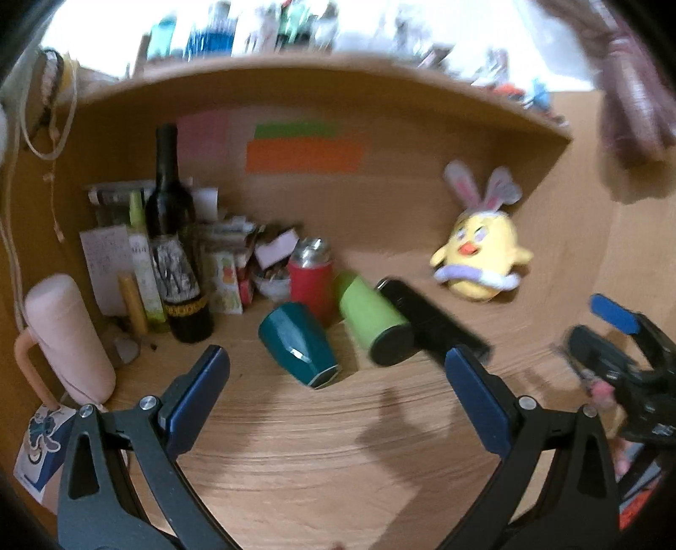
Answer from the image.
Seen from the camera, which is farther off, the teal faceted cup seen at (x=297, y=345) or the black tumbler seen at (x=432, y=317)?
(1) the teal faceted cup
(2) the black tumbler

(2) the black tumbler

The green tumbler seen at (x=371, y=324) is how far from the camera?
(1) 31 centimeters
(2) 146 centimeters
(3) 68 centimeters
(4) 15 centimeters

(1) 31 centimeters

Camera distance of the surface at (x=394, y=390)?
(1) 43 centimeters
(2) 28 centimeters
(3) 19 centimeters

(2) 28 centimeters

Find the difference in distance from the camera, the surface at (x=464, y=83) versus the surface at (x=262, y=483).
(1) 5 centimeters
(2) 2 centimeters

(1) 5 centimeters

Is the surface at (x=466, y=397) further away from the camera than the surface at (x=362, y=416)?
(1) No
(2) Yes

(1) No

Compute the depth of the surface at (x=328, y=447) in camera coordinates.
(1) 21 centimeters
(2) 10 centimeters
(3) 46 centimeters
(4) 5 centimeters

(1) 21 centimeters

how about the surface at (x=438, y=265), is it farther than 40 centimeters from the camera
(1) Yes
(2) No

(1) Yes

Judging from the image, how far is the black tumbler seen at (x=432, y=317) from the green tumbler seen at (x=371, y=324)?
(1) 2 centimeters
(2) 18 centimeters
(3) 8 centimeters
(4) 4 centimeters

(3) 8 centimeters

